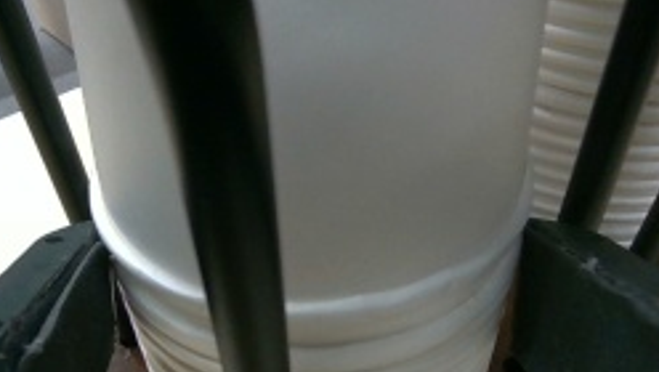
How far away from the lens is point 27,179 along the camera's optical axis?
0.195m

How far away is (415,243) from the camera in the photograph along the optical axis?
0.209ft

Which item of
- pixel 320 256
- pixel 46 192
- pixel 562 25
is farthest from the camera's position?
pixel 46 192

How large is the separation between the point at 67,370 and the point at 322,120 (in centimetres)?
4.7

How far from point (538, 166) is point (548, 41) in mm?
28

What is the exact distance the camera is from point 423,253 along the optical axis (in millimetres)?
65

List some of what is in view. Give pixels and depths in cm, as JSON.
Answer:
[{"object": "top cup", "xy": [397, 94], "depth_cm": 5.3}]

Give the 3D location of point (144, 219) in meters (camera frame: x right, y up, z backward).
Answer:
(-0.022, -0.004, -0.066)

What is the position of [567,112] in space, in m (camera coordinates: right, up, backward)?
(0.052, 0.016, -0.133)

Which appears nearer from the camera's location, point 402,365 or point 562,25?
point 402,365

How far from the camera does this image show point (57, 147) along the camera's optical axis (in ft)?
0.296

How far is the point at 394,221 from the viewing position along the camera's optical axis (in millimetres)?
61

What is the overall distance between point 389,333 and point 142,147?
0.116ft

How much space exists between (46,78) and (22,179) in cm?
12.7

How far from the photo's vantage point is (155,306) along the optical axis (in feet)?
0.236

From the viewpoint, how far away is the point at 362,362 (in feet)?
0.228

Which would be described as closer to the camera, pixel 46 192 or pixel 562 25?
pixel 562 25

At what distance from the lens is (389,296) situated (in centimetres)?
6.6
